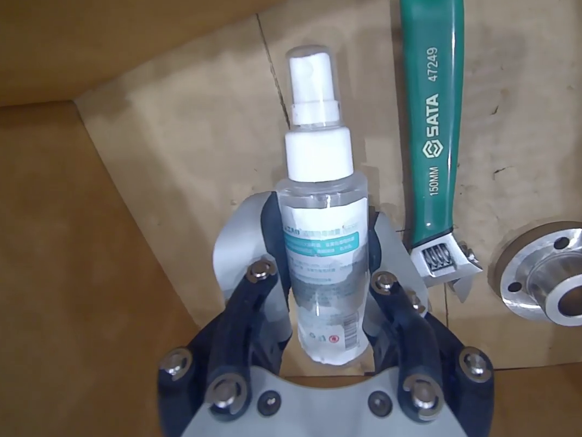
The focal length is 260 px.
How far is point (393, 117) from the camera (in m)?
0.109
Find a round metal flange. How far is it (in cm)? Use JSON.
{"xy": [557, 274], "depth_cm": 10.8}
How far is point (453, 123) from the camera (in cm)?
9.7
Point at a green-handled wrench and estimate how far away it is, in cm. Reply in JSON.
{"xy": [432, 8], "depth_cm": 8.3}
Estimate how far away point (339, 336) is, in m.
0.116
